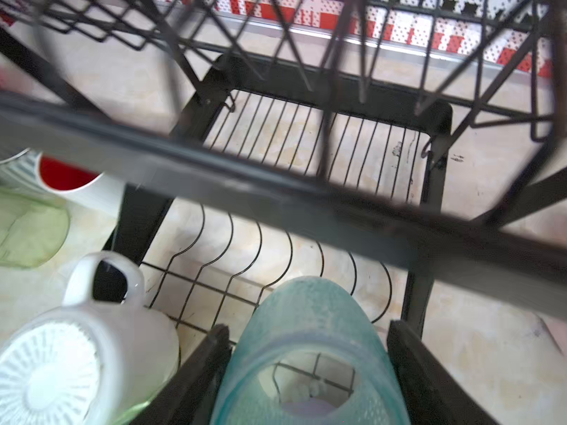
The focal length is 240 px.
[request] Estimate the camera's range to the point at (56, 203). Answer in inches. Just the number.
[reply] 13.8
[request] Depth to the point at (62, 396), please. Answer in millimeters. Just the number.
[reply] 164
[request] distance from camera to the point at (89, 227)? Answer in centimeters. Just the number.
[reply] 33.2
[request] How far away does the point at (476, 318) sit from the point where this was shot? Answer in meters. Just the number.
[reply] 0.231
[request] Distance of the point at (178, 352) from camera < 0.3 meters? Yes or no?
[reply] Yes
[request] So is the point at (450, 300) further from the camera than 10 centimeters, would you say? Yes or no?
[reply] Yes
